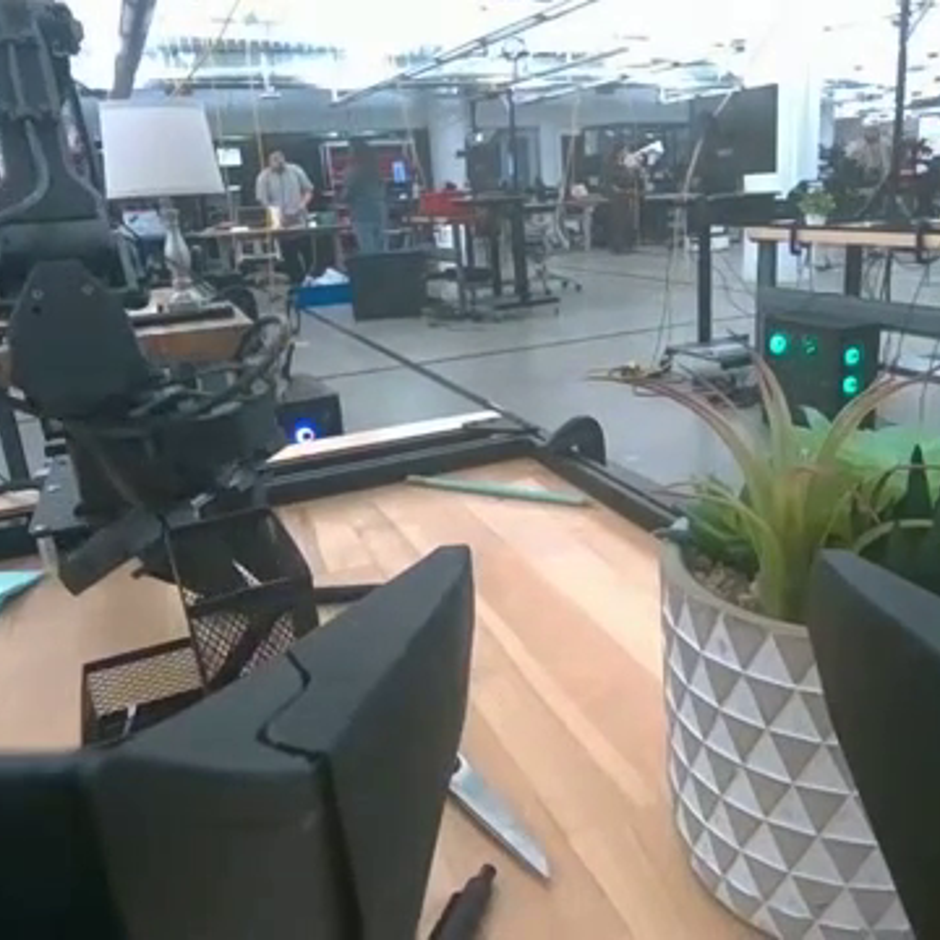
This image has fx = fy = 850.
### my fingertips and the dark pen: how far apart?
about 25 cm

